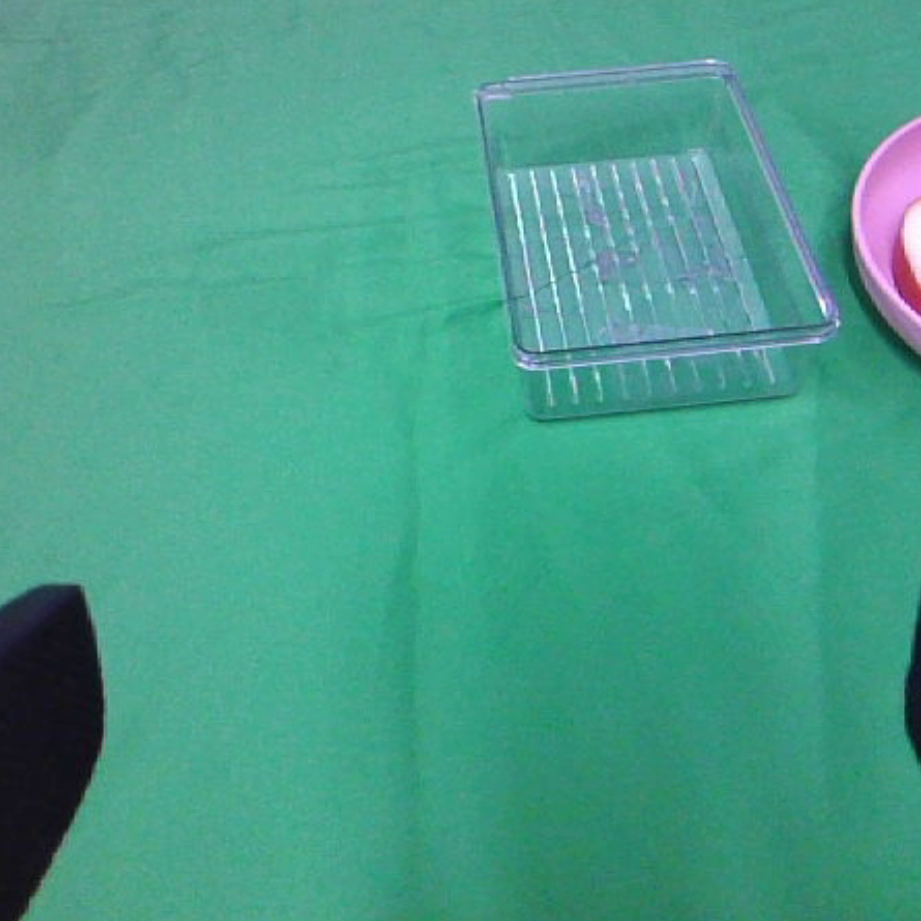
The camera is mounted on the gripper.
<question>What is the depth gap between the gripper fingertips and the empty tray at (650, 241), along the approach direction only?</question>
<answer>40.3 cm.</answer>
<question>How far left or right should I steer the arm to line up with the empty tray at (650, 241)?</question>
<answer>Right 8.0 cm.</answer>
